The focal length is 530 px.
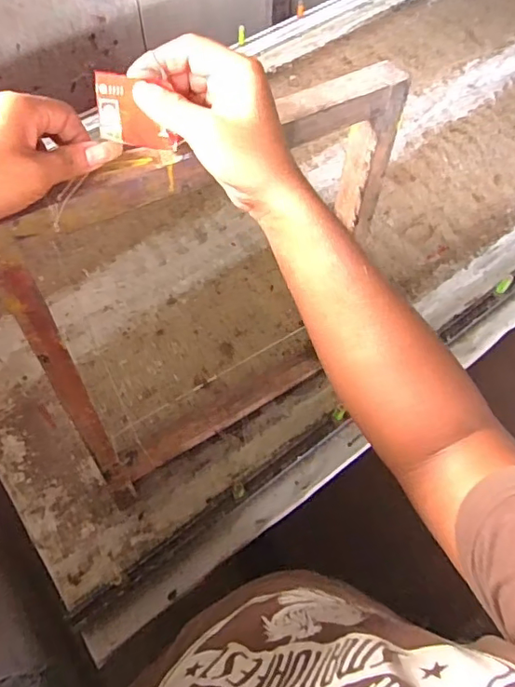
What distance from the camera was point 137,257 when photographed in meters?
0.956

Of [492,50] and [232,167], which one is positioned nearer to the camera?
[232,167]

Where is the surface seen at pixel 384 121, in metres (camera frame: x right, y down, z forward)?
(0.121, -0.212, 0.498)

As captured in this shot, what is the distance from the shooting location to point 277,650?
1.359 feet

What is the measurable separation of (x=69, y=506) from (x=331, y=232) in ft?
1.950

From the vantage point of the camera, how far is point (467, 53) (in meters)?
1.196

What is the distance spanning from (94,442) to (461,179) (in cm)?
86.4

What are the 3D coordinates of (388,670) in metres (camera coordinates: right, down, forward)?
(0.074, 0.184, 0.314)

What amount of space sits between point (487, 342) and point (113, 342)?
629 mm

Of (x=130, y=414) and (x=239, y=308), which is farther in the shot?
(x=239, y=308)

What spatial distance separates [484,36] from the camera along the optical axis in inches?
48.54

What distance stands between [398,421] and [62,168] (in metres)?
0.309

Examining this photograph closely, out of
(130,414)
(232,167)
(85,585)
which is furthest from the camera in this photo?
(130,414)

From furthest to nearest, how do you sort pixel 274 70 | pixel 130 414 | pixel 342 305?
1. pixel 274 70
2. pixel 130 414
3. pixel 342 305

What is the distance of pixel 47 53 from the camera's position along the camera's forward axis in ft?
4.278

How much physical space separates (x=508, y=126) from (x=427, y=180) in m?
0.231

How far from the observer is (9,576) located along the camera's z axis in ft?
3.518

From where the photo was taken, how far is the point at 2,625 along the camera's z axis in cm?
102.8

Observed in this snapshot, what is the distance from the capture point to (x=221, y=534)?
742 millimetres

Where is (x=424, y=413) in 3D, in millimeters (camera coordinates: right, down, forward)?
(124, 52, 405)

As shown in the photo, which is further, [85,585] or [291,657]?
[85,585]

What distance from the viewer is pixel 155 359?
86.7cm

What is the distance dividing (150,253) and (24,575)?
2.329 feet
